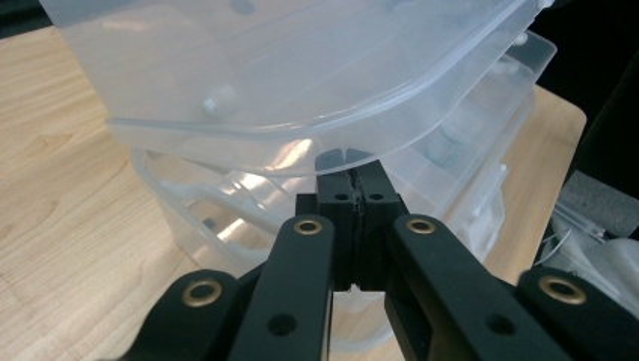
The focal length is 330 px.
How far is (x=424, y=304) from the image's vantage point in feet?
0.207

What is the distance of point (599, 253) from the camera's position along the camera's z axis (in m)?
0.338

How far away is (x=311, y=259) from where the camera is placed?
0.068 m

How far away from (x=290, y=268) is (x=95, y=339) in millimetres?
233

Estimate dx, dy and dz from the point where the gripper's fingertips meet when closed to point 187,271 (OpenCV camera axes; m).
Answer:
(-0.109, 0.077, 0.151)

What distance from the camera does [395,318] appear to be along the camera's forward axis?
0.080 meters

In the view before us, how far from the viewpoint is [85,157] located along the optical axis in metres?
0.303

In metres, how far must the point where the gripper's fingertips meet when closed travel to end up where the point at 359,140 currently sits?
0.012

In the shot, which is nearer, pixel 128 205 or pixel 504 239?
pixel 128 205

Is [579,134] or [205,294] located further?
[579,134]

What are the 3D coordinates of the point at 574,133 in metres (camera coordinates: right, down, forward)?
(0.361, -0.067, 0.459)

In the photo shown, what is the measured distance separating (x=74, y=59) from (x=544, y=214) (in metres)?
0.563

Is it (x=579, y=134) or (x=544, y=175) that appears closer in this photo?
(x=544, y=175)

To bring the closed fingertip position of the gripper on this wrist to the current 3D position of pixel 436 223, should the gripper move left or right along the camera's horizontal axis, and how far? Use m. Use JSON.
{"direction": "right", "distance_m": 0.024}

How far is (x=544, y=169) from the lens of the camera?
40.2 cm

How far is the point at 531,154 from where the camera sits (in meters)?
0.416

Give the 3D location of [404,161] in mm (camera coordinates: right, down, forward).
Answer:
(93, -21, 357)

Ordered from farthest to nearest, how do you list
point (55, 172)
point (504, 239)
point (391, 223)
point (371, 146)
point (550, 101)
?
point (550, 101), point (504, 239), point (55, 172), point (371, 146), point (391, 223)

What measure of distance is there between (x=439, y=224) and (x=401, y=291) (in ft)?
0.061

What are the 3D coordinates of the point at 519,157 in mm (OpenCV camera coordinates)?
(250, -29, 408)

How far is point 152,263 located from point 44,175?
0.135m

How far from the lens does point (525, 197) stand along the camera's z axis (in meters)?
0.368

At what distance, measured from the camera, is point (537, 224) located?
1.141ft

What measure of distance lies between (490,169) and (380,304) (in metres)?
0.138

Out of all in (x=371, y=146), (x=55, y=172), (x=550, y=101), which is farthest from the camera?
(x=550, y=101)

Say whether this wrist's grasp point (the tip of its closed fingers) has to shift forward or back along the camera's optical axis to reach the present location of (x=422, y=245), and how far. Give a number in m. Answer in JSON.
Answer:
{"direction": "back", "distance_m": 0.036}

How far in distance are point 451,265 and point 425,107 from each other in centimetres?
7.0
